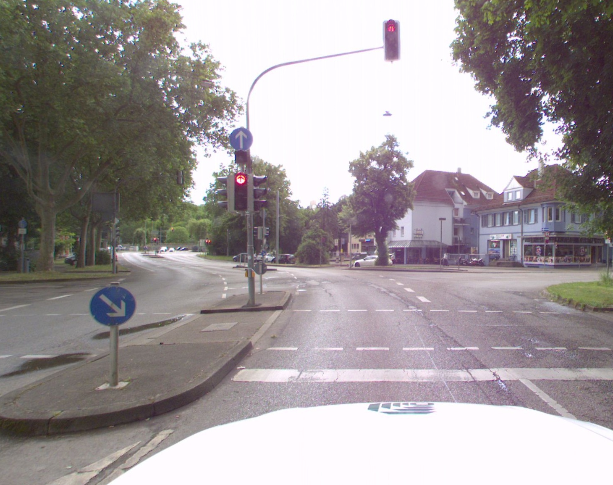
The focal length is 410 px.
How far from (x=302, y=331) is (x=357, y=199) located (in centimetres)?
2841

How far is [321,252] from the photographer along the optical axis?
136 feet

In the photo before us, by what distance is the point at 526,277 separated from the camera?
24341mm

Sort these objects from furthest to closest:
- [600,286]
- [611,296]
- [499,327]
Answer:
[600,286] > [611,296] > [499,327]

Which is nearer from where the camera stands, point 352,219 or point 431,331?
point 431,331

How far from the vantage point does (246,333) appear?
25.3ft

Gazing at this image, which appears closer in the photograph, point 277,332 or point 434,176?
point 277,332

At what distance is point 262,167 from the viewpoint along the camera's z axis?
75.6 metres

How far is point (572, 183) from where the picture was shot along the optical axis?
505 inches

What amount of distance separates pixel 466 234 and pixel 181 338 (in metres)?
55.7

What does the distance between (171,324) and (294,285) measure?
979 cm

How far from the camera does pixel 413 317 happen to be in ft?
29.3

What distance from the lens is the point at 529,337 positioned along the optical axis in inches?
251

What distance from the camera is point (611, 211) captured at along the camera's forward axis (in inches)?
476

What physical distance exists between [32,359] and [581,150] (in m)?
17.3

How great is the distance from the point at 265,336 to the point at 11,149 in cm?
3079

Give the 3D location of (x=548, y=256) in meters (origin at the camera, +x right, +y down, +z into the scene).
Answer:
(25.71, 1.39, 38.99)

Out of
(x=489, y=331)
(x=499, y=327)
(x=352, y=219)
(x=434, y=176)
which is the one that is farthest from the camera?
(x=434, y=176)

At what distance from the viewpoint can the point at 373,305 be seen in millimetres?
11121

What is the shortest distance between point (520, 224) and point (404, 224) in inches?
676

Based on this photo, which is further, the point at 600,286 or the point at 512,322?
the point at 600,286

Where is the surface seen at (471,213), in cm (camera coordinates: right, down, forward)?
(2481, -436, 5733)

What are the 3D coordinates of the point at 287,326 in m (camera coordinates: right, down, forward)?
(-0.29, 1.64, 8.29)
